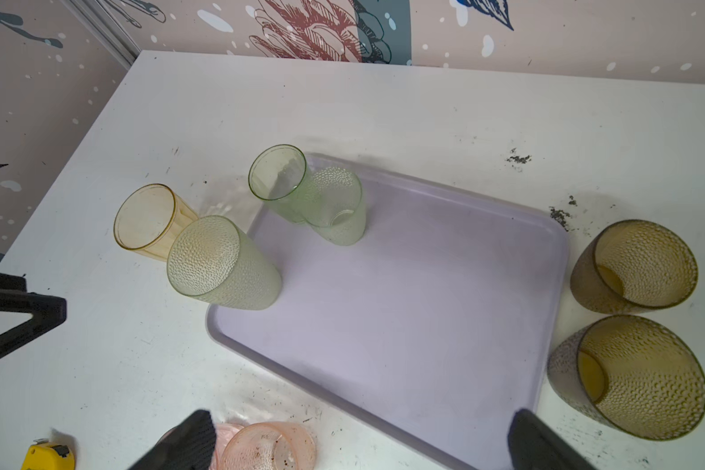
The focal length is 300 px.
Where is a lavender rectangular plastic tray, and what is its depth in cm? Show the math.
Location: (406, 325)
Edges: (351, 413), (462, 191)
Apparent size = √((462 − 351)² + (413 − 191)²) = 248 px
Real size ≈ 27.6 cm
Depth = focal length × real size / apparent size = 300 × 27.6 / 248 = 33.4 cm
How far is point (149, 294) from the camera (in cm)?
42.9
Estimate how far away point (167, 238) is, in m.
0.353
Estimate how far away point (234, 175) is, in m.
0.475
